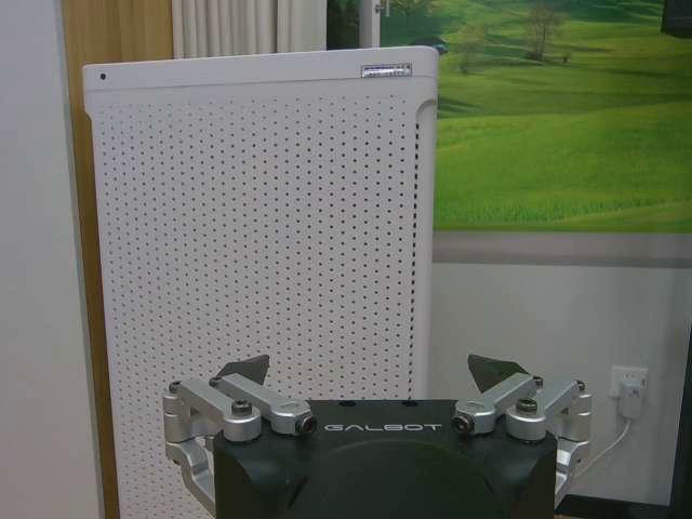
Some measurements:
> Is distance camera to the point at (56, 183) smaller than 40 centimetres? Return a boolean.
False
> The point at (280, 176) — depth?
Roughly 63.1 centimetres
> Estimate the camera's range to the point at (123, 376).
Roughly 72.8 centimetres
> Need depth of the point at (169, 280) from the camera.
Roughly 68.5 centimetres
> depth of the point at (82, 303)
Roughly 75.9 centimetres
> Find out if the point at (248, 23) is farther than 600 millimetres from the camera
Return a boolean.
True
